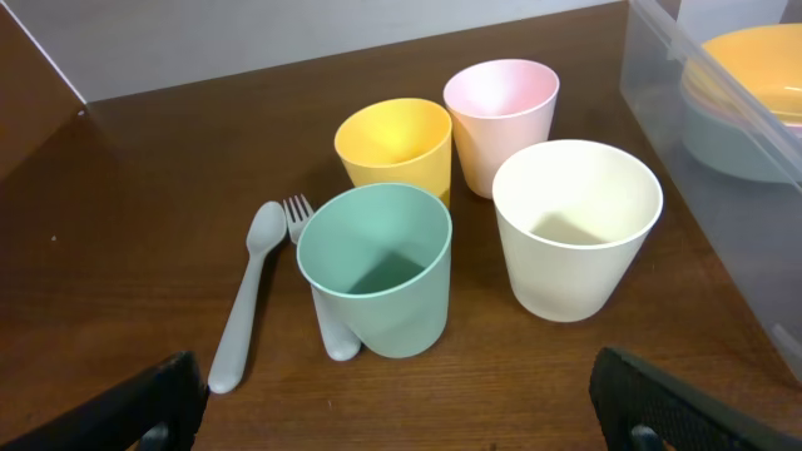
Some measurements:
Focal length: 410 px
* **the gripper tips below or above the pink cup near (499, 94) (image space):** below
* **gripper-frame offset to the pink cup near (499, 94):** right: 0.07 m / up: 0.03 m / forward: 0.25 m
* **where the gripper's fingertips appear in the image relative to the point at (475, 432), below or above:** above
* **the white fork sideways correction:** left: 0.04 m
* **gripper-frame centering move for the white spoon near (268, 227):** left: 0.11 m / down: 0.07 m
